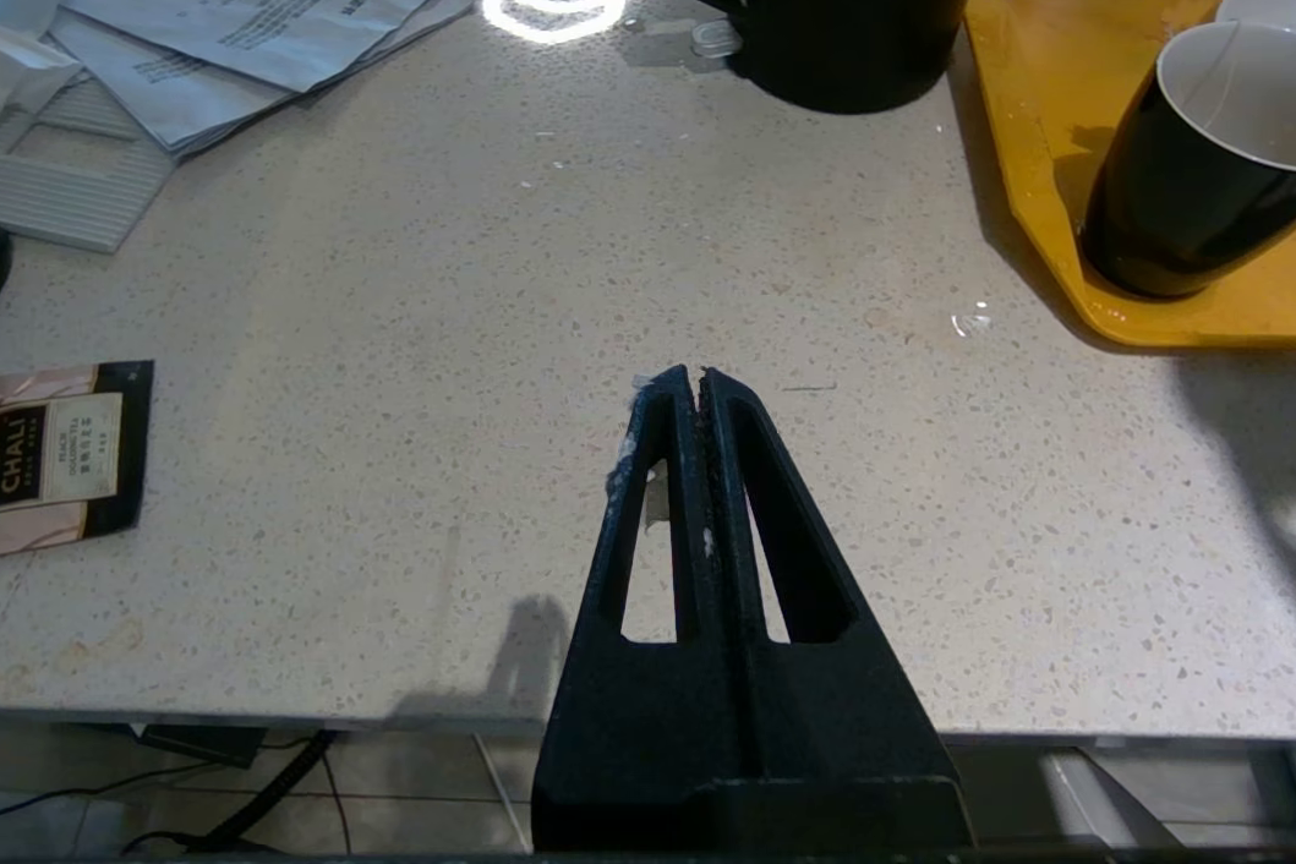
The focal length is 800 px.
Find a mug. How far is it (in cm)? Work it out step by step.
Location: (1248, 180)
Endpoints: (1150, 73), (1285, 235)
Span in the image = √((1285 - 1150)² + (235 - 73)²) = 211 px
Real span ≈ 8.9 cm
Distance = focal length · real span / span in the image = 800 · 8.9 / 211 = 33.7 cm
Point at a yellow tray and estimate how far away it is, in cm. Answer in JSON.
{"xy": [1068, 39], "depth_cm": 48.5}
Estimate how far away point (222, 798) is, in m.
1.026
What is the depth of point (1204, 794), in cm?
94.0
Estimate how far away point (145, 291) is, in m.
0.396
